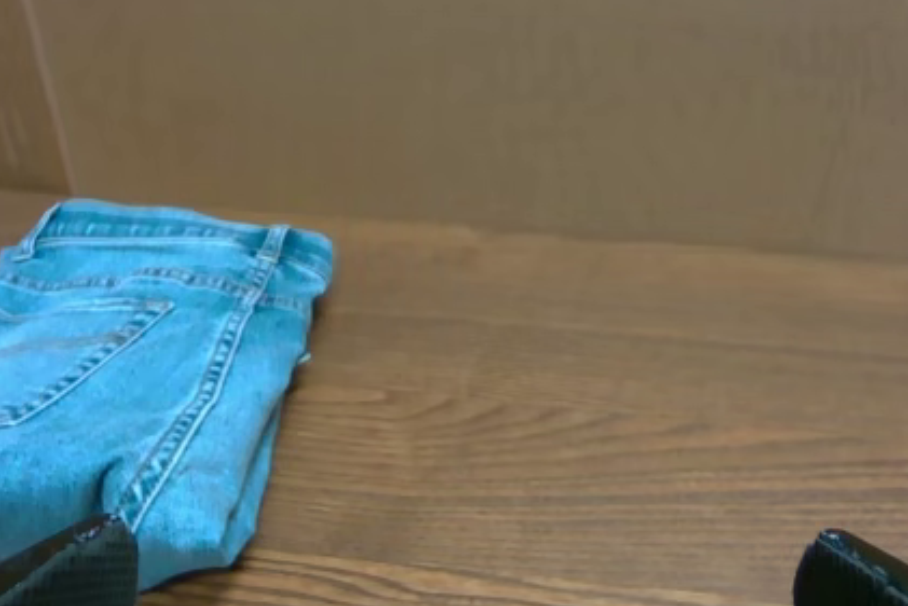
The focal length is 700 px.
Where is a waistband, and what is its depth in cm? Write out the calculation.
Position in the image: (89, 221)
Opposite edges: (34, 226), (333, 250)
Size in the image = sqrt((333 - 34)^2 + (250 - 226)^2) = 300 px
Actual size: about 19.4 cm
Depth = focal length * actual size / size in the image = 700 * 19.4 / 300 = 45.3 cm
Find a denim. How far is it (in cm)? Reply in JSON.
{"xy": [78, 400], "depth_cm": 30.8}
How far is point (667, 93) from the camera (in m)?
0.557
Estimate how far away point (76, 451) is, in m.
0.262
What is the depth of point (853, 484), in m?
0.356
